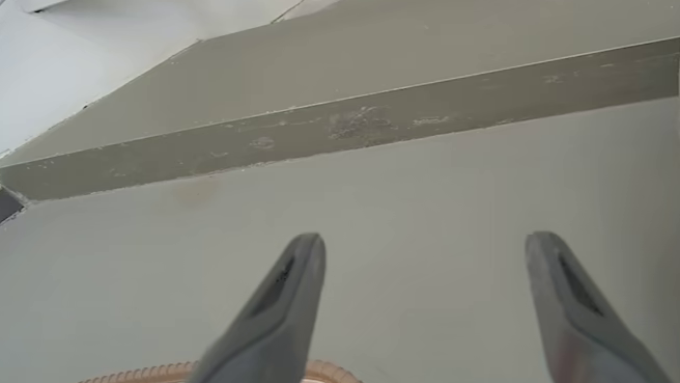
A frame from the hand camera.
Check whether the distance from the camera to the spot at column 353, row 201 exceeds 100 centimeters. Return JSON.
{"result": false}
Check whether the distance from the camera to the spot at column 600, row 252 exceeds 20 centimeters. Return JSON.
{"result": true}
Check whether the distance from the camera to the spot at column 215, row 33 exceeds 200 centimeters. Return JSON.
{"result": false}
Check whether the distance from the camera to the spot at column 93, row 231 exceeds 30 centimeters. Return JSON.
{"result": true}
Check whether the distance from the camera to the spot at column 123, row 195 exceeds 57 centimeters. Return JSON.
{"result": true}
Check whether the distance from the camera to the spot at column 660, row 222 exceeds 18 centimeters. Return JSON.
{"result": true}
